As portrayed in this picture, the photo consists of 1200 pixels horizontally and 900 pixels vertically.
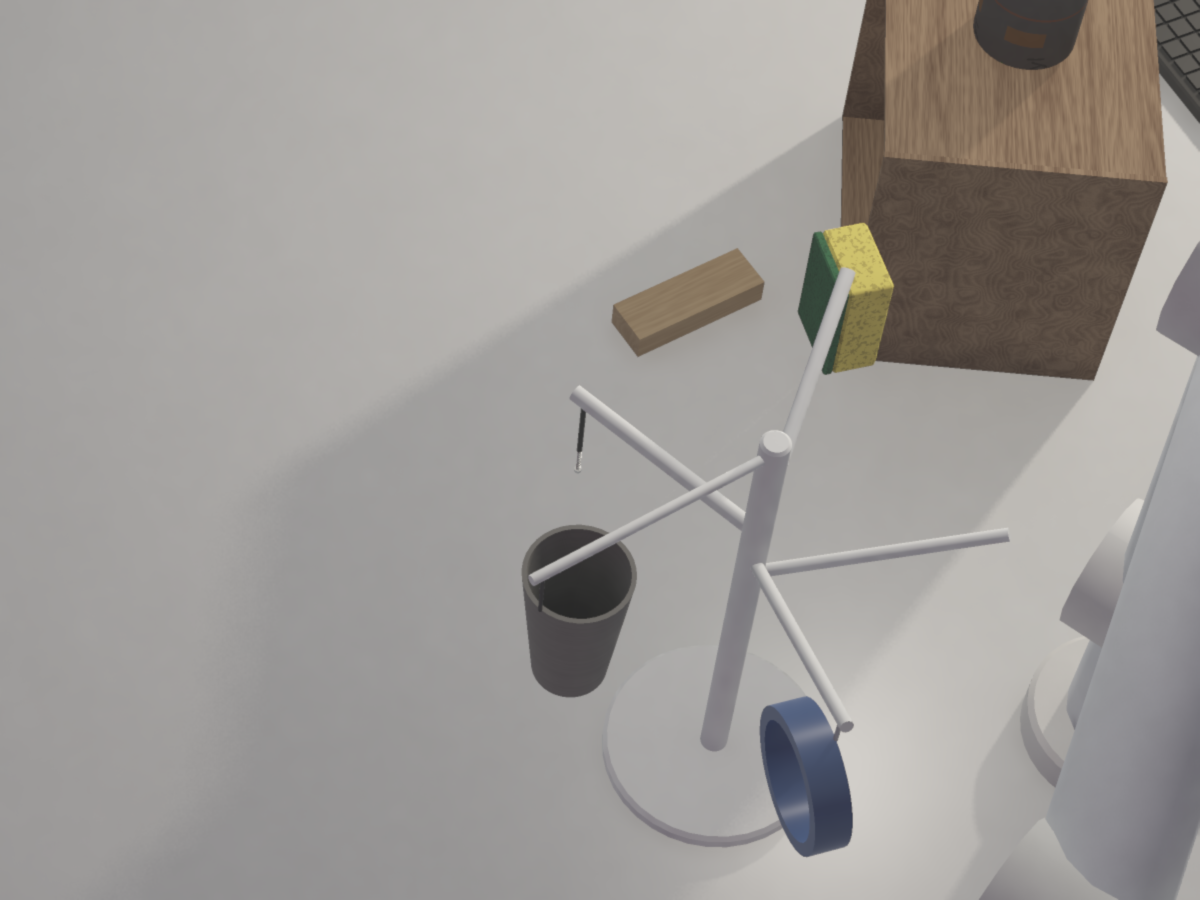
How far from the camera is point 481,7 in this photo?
2270mm

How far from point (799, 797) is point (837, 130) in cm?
75.7

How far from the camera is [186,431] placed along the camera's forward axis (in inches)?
78.96

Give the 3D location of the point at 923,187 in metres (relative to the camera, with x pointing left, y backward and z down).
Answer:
(-0.233, -1.909, -0.189)

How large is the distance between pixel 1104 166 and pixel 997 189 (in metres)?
0.077

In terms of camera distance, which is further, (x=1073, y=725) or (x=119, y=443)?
(x=119, y=443)

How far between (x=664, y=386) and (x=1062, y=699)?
399mm

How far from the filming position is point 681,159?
2.188 metres

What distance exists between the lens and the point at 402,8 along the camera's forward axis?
2.263 metres

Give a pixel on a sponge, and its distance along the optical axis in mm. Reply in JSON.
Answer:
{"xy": [860, 299], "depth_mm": 1688}

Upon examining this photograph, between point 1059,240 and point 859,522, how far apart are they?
257 mm

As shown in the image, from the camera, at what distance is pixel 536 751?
1872mm

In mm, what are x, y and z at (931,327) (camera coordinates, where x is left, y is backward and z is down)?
(-255, -2044, -94)

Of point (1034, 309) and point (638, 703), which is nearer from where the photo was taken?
point (638, 703)

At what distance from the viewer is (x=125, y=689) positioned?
1879mm

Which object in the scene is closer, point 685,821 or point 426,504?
point 685,821

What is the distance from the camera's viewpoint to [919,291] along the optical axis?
200.8cm

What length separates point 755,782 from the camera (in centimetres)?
185.4
